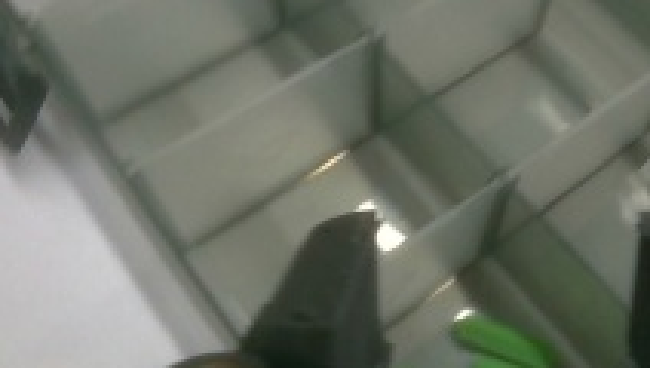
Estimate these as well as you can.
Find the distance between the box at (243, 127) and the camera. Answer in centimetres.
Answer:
16cm.
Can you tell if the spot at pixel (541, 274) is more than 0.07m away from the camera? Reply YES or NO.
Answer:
YES.
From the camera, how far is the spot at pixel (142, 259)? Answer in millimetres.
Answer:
182mm.
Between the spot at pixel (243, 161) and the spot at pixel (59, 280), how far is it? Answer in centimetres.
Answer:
6cm.
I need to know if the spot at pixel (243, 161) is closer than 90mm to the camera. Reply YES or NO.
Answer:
NO.
